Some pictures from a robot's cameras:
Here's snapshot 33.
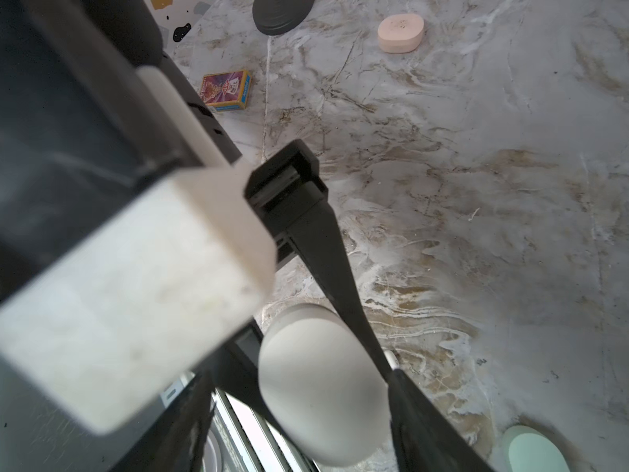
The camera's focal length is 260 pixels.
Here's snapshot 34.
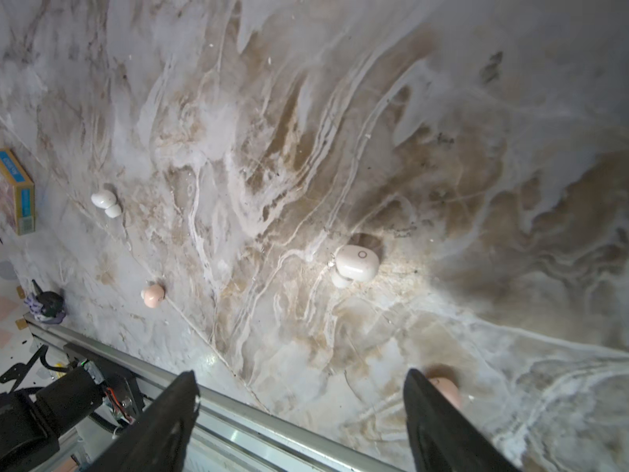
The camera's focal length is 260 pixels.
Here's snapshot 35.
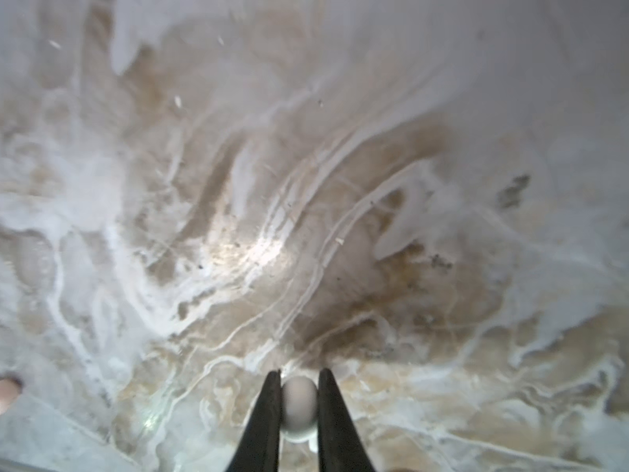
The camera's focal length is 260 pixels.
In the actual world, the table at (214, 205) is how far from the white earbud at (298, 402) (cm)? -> The straight-line distance between the table at (214, 205) and the white earbud at (298, 402) is 6.8 cm.
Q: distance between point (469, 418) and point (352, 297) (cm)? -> The estimated distance from point (352, 297) to point (469, 418) is 6.7 cm.
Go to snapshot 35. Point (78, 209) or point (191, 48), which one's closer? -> Comparing point (191, 48) with point (78, 209), the nearer to the camera is point (191, 48).
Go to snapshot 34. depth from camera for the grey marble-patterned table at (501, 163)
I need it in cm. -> In camera coordinates, the grey marble-patterned table at (501, 163) has a depth of 10.3 cm.
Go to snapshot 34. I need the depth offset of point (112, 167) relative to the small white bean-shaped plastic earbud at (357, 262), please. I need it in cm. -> The additional distance from the camera to point (112, 167), beyond the small white bean-shaped plastic earbud at (357, 262), is 9.3 cm.
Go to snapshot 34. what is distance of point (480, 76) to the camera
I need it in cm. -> Point (480, 76) has a depth from the camera of 9.8 cm.
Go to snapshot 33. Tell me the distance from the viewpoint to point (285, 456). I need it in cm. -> The depth of point (285, 456) is 30.3 cm.
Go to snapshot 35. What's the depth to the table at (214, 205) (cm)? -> From the lens, the table at (214, 205) is about 8.7 cm away.
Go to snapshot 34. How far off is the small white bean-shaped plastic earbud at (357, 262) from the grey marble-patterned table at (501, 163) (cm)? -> The estimated distance from the small white bean-shaped plastic earbud at (357, 262) to the grey marble-patterned table at (501, 163) is 6.7 cm.
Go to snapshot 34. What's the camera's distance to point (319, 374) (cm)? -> Seen from the camera, point (319, 374) lies at a depth of 17.8 cm.
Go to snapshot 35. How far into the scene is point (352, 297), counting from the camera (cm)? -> The camera's distance to point (352, 297) comes out to 9.3 cm.
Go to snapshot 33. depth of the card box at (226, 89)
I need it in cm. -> As far as I can tell, the card box at (226, 89) is 43.4 cm from the camera.
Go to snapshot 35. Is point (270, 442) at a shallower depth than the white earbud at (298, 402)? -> yes
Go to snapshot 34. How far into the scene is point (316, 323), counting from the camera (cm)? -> Point (316, 323) lies at roughly 16.7 cm from the camera.
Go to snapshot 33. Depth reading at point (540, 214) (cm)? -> From the lens, point (540, 214) is about 29.1 cm away.
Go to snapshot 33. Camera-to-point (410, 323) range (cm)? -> From the lens, point (410, 323) is about 30.0 cm away.
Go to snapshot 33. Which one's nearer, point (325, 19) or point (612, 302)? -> Looking at point (325, 19) and point (612, 302), what sits nearer the lens is point (612, 302).
